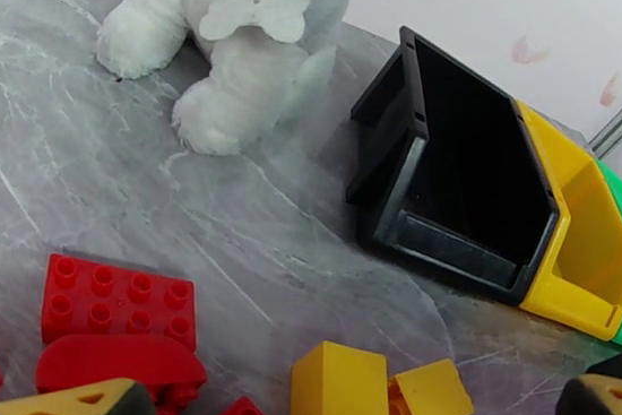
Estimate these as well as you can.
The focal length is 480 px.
**Question:** Keeping the yellow brick at 338,385 where it is, which way must the black bin at 449,191 be moved to reach it, right or left?
**Answer:** left

**Question:** To bring the black bin at 449,191 over to the yellow brick at 338,385, does the robot need to move it down or up in the image?
**Answer:** down

**Question:** Imagine sliding the yellow bin at 590,271 to where the yellow brick at 338,385 is: how far left/right, up/down and forward/back does it go, by the camera's axes?
**Answer:** left 21.0 cm, down 0.1 cm and back 19.2 cm

**Question:** The yellow brick at 338,385 doesn't move, so does the black bin at 449,191 have to travel farther from the camera or closer to the camera to get to it?
**Answer:** closer

